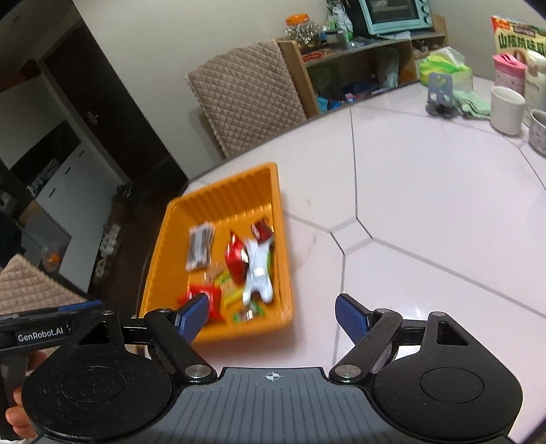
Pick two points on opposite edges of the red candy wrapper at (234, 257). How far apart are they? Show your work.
Real size ≈ 3.1 cm
Edges: (225, 260), (247, 255)
Size in pixels = √((247 - 225)² + (260 - 255)²) = 23 px
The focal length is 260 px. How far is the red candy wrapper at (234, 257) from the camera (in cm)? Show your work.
Distance from the camera = focal length · real size / size in pixels = 260 · 3.1 / 23 = 35.0 cm
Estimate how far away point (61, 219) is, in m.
1.642
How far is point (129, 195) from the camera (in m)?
2.622
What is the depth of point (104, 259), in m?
1.905
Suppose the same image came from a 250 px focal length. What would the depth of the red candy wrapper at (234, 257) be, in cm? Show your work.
Distance from the camera = focal length · real size / size in pixels = 250 · 3.1 / 23 = 33.7 cm
